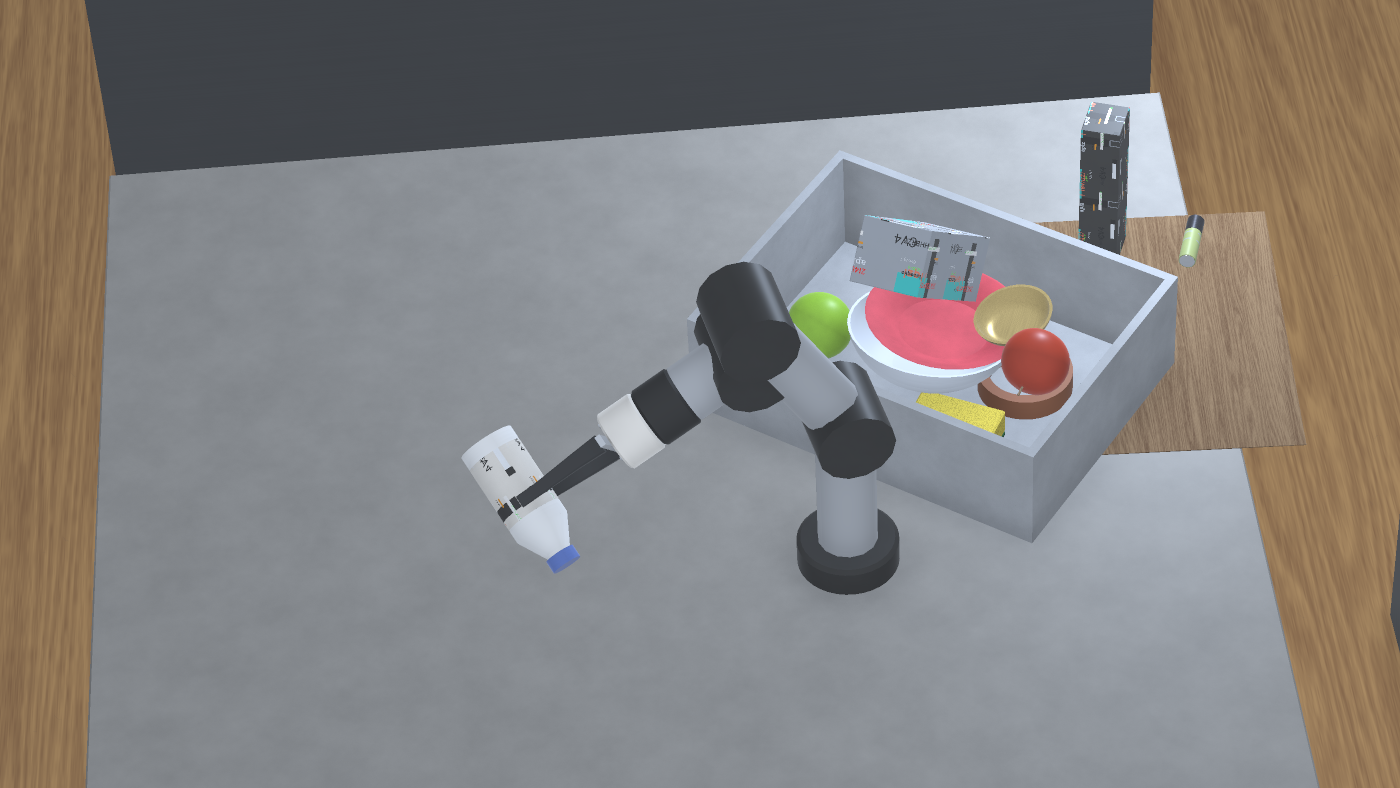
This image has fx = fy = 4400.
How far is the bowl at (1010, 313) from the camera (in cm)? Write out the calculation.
True size ≈ 8.1 cm
Endpoints: (975, 328), (1049, 297)
Size in pixels = √((1049 - 975)² + (328 - 297)²) = 80 px
Distance from the camera = focal length · true size / size in pixels = 4400 · 8.1 / 80 = 445.5 cm
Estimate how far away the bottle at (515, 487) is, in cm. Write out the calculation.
True size ≈ 14.5 cm
Endpoints: (483, 438), (567, 566)
Size in pixels = √((567 - 483)² + (566 - 438)²) = 153 px
Distance from the camera = focal length · true size / size in pixels = 4400 · 14.5 / 153 = 417.0 cm
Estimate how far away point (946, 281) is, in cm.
440.0
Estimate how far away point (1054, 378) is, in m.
4.385
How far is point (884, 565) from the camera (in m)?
4.311
